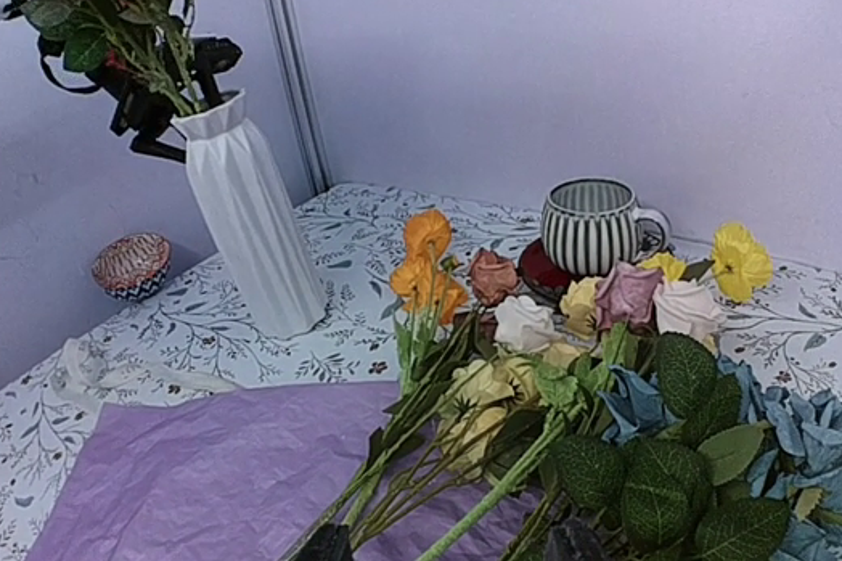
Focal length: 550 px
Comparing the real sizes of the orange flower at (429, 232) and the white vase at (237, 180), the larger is the white vase.
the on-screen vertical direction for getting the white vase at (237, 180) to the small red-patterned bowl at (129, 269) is down
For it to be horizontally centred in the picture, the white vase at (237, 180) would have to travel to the right.
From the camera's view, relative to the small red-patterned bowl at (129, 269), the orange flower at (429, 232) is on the right.
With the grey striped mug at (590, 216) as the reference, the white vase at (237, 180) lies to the left in the picture.
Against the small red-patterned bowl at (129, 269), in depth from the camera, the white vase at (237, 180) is closer.
